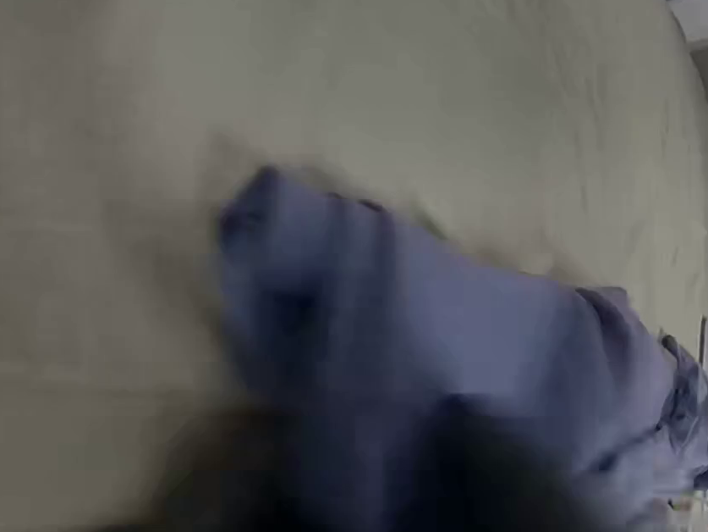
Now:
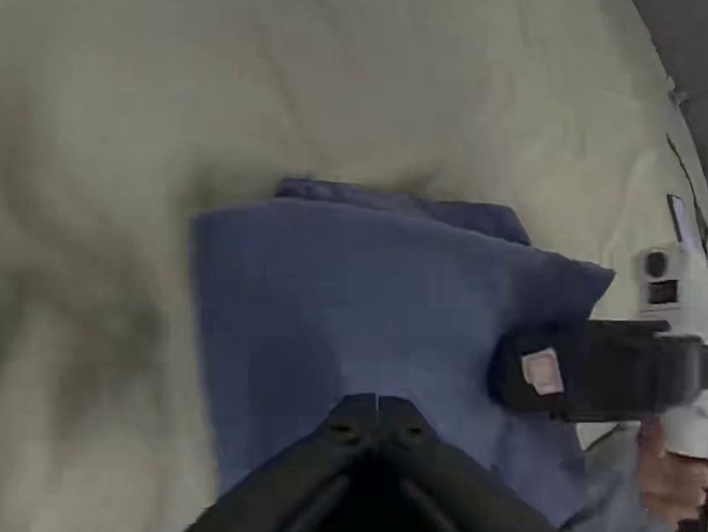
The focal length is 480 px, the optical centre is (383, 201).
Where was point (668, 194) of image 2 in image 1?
[703, 318]
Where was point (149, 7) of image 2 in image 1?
[544, 86]
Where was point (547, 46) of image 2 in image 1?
[671, 168]
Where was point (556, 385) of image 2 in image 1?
moved
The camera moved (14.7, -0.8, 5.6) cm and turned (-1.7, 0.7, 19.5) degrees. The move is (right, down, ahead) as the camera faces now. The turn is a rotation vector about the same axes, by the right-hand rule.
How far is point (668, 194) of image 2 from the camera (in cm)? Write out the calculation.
Match in image 1: (703, 318)
Lens distortion: too large to triangulate
Depth by eye ≈ 69.7 cm
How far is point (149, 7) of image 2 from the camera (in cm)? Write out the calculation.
Match in image 1: (544, 86)
Lens distortion: too large to triangulate
Depth by eye ≈ 16.9 cm
